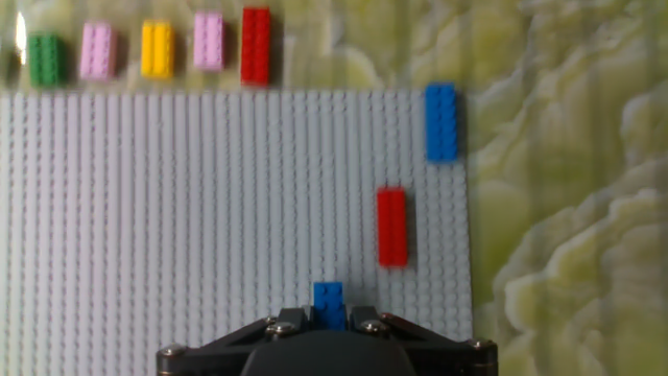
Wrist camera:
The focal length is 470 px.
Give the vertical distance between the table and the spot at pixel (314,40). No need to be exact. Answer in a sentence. It's 0 centimeters up.
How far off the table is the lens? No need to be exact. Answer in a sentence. The camera is at 29 centimeters.
